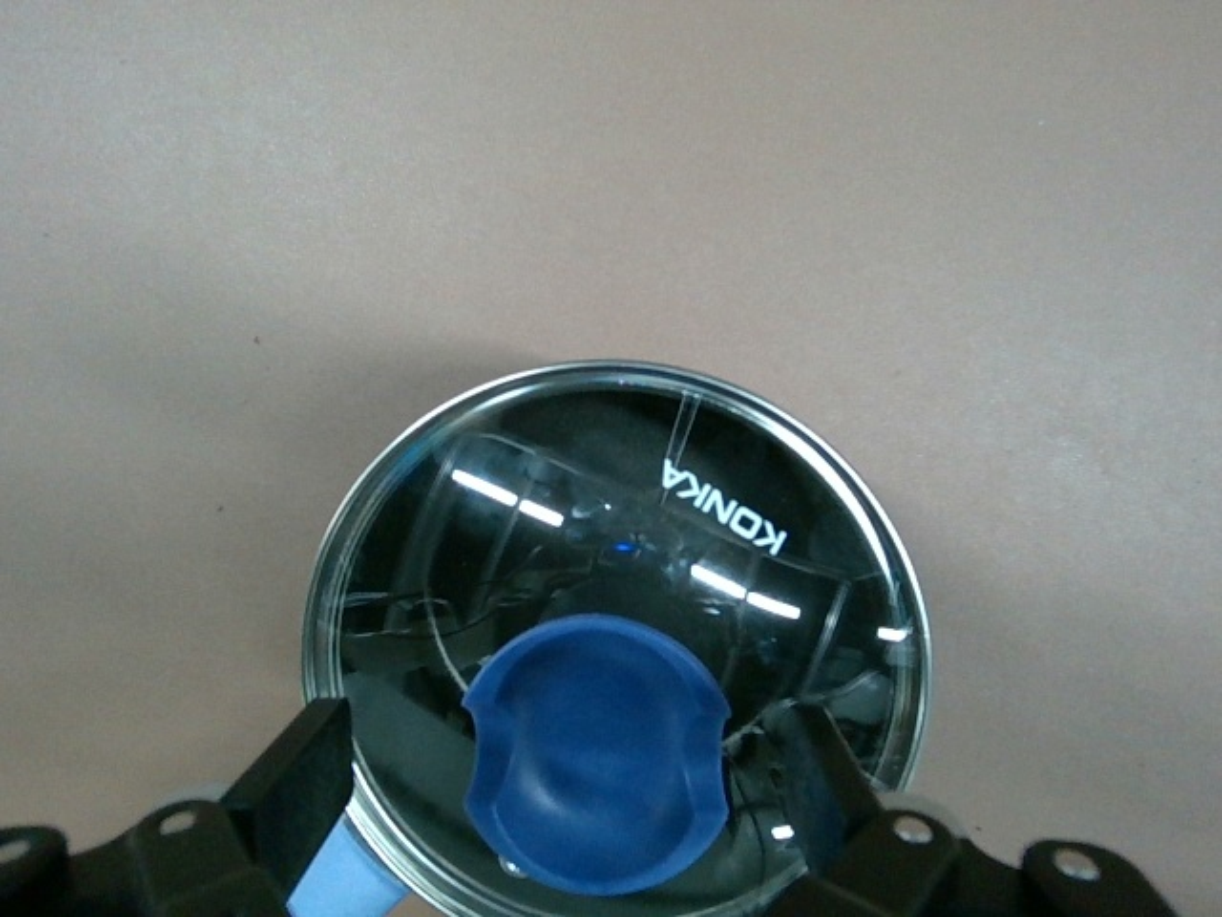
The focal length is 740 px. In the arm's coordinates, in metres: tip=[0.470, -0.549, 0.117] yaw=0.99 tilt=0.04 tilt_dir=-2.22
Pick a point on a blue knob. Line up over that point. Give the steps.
Blue knob: pixel (598, 755)
Going straight down, the gripper lands at: (570, 746)
Offset right in the image ≈ 0.007 m
Offset up in the image ≈ 0.001 m
Image right, in the arm's axes = (cos(yaw), sin(yaw)) = (cos(0.99), sin(0.99)) = (0.549, 0.836)
Image up, in the arm's axes = (-sin(yaw), cos(yaw)) = (-0.836, 0.549)
Move = offset right × image right + offset up × image up = 0.007 × (0.549, 0.836) + 0.001 × (-0.836, 0.549) = (0.003, 0.006) m
New position = tip + move = (0.470, -0.549) + (0.003, 0.006) = (0.473, -0.543) m
Length of the move = √(0.003² + 0.006²) = 0.007 m
Lined up before moving (within 0.02 m)? 0.007 < 0.02, so yes
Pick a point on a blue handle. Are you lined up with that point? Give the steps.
Blue handle: pixel (344, 881)
Going straight down, the gripper lands at: (570, 746)
Offset right in the image ≈ -0.075 m
Offset up in the image ≈ -0.063 m
Image right, in the arm's axes = (cos(yaw), sin(yaw)) = (cos(0.99), sin(0.99)) = (0.549, 0.836)
Image up, in the arm's axes = (-sin(yaw), cos(yaw)) = (-0.836, 0.549)
Move = offset right × image right + offset up × image up = -0.075 × (0.549, 0.836) + (-0.063) × (-0.836, 0.549) = (0.011, -0.097) m
New position = tip + move = (0.470, -0.549) + (0.011, -0.097) = (0.481, -0.646) m
Length of the move = √(0.011² + (-0.097)²) = 0.098 m
Lined up (within 0.02 m)? 0.098 ≥ 0.02, so no
